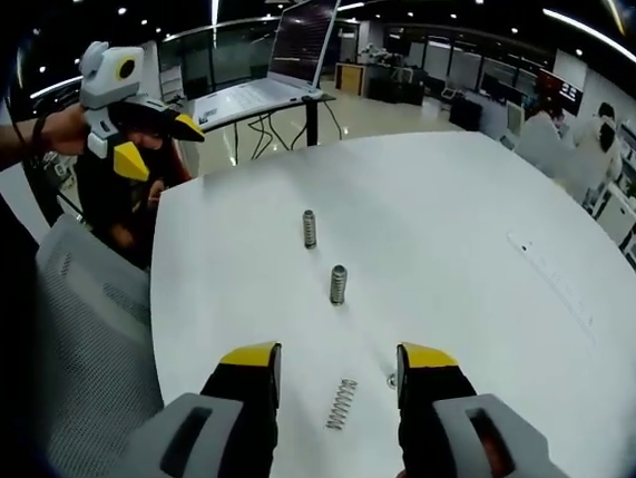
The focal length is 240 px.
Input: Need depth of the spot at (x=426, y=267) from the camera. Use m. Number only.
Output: 0.293
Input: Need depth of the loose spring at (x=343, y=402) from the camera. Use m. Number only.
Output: 0.182
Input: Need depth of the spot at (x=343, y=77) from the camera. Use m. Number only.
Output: 4.311
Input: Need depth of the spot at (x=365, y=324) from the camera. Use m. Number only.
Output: 0.241
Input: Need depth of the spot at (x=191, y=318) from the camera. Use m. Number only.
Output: 0.245
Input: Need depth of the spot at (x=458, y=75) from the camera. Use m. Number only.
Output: 3.460
